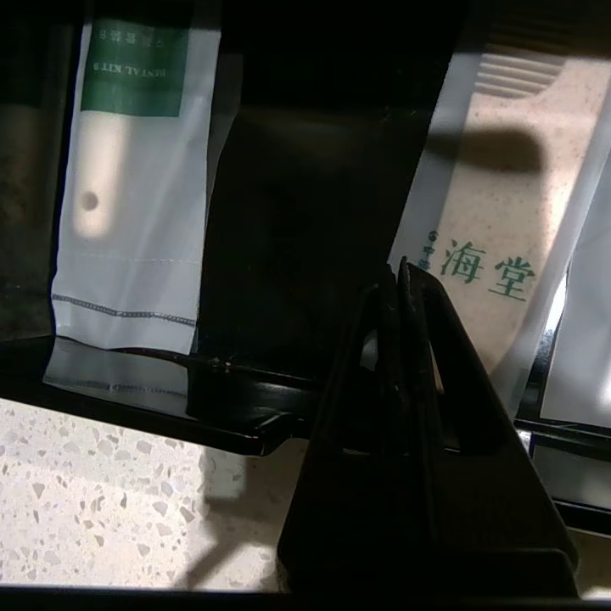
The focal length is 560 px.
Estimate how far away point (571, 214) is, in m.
0.12
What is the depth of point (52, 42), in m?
0.14
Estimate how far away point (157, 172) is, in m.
0.14
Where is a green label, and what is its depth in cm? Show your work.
Position in the image: (134, 75)
Edges: (87, 63), (184, 73)
Size in the image = √((184 - 87)² + (73 - 63)²) = 98 px
True size ≈ 2.5 cm
Distance from the camera = focal length · true size / size in the image = 560 · 2.5 / 98 = 14.3 cm
